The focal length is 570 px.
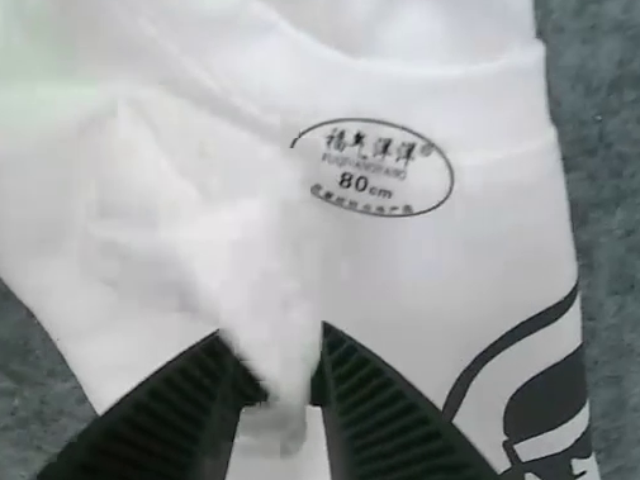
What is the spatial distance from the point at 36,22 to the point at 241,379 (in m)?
0.082

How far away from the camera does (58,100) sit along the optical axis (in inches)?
4.67

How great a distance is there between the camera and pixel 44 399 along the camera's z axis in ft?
0.521

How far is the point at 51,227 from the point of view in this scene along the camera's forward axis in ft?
0.422

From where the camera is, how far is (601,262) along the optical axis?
0.149 m

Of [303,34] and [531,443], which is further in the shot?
[531,443]

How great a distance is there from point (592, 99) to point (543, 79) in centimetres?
1.6

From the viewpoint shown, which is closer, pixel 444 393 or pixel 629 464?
pixel 444 393

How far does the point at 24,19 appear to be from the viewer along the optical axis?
113 mm

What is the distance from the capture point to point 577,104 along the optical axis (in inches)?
5.17

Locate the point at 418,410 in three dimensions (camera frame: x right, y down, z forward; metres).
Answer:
(0.017, 0.030, 0.100)

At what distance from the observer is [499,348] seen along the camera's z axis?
14.1 centimetres

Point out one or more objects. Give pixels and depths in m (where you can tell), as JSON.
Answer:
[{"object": "oval size label", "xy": [371, 167]}, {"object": "white shirt", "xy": [402, 88], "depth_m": 0.120}]

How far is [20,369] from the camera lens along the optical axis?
0.506 feet

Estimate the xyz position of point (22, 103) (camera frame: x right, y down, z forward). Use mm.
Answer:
(-61, -28, 118)

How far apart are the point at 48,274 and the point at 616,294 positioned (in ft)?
0.470

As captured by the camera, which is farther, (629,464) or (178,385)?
(629,464)

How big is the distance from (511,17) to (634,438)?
5.18 inches
